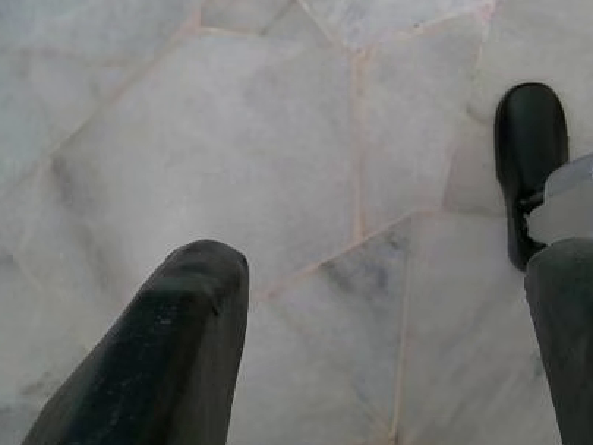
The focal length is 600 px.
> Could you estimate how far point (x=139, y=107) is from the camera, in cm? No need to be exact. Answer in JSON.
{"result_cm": 66}
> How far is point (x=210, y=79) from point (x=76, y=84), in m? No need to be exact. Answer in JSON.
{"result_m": 0.15}
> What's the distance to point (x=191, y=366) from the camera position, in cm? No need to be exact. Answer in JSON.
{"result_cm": 7}
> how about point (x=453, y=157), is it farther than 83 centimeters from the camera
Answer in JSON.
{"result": false}
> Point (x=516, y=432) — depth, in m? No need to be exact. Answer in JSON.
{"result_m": 0.63}
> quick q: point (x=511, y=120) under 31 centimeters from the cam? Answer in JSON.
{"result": false}
